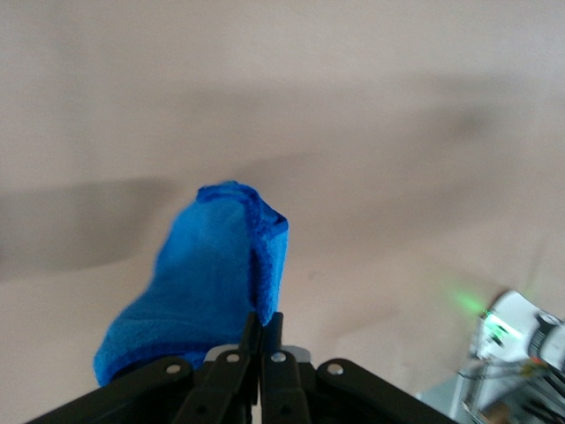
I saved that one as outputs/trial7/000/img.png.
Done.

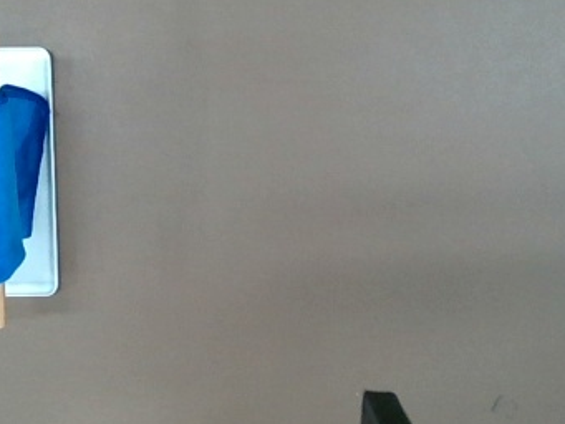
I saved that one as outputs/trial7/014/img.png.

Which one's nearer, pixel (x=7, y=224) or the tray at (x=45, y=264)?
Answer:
Pixel (x=7, y=224)
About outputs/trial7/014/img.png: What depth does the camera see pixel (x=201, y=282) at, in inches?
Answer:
25.2 inches
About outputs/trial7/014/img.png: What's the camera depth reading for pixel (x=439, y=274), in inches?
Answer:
26.5 inches
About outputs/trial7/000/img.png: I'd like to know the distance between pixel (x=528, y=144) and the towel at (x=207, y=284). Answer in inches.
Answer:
35.2 inches
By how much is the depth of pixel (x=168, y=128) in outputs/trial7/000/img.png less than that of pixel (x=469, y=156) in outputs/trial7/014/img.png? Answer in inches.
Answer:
9.0 inches
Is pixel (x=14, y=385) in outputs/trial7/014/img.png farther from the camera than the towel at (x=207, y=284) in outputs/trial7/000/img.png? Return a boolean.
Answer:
True
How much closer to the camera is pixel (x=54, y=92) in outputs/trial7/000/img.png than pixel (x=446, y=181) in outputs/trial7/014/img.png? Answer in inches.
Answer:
11.5 inches
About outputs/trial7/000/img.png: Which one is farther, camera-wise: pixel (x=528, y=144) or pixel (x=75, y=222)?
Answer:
Pixel (x=528, y=144)
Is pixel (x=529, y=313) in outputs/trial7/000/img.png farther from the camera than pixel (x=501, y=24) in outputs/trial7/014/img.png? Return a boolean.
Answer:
True
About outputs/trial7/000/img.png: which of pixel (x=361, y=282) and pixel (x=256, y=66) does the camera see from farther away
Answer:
Pixel (x=361, y=282)
